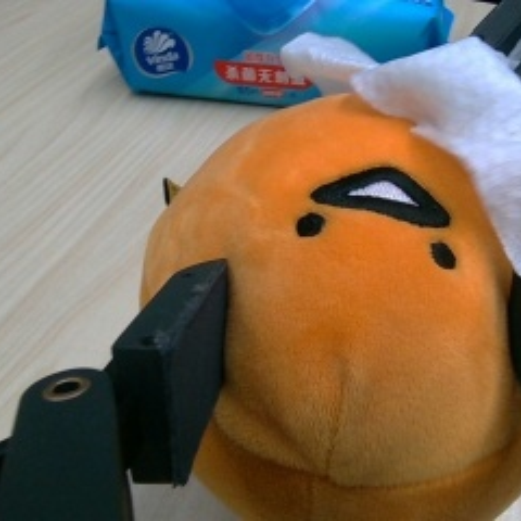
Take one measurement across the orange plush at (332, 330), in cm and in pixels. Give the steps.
True size ≈ 5.5 cm
Edges: (225, 363), (510, 276)
Size in the image = sqrt((510 - 225)^2 + (363 - 276)^2) = 298 px
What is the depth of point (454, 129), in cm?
9.4
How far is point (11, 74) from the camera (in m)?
0.318
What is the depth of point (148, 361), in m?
0.063
